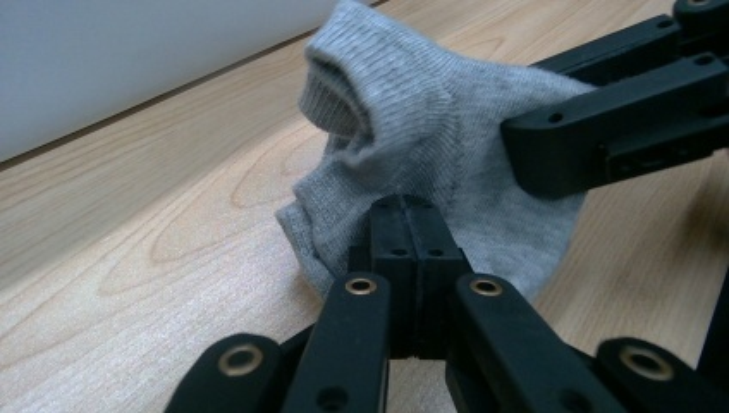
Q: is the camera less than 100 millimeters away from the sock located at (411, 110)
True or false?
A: true
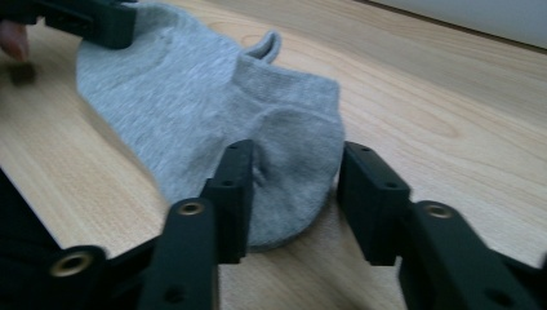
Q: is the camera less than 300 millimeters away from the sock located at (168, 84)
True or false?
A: true
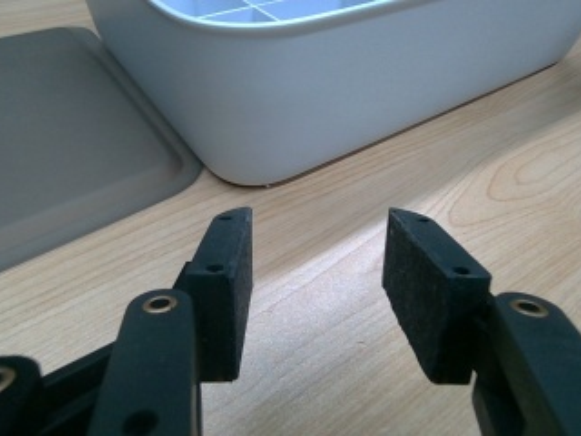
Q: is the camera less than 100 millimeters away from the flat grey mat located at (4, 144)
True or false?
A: false
